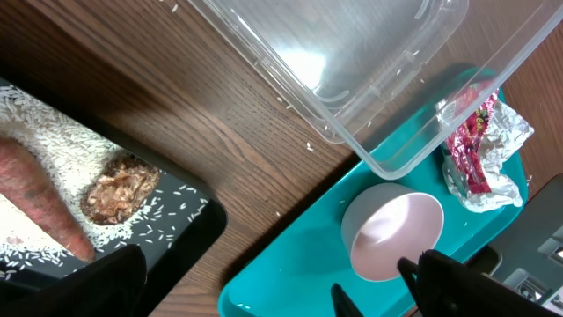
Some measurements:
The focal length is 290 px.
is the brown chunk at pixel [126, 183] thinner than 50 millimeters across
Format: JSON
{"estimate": true}

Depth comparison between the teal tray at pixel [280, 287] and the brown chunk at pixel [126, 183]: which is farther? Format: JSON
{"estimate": "teal tray"}

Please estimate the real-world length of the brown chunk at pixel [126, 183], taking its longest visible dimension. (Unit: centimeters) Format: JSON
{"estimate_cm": 6.2}

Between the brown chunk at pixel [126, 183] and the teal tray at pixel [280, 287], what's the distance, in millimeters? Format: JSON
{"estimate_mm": 229}

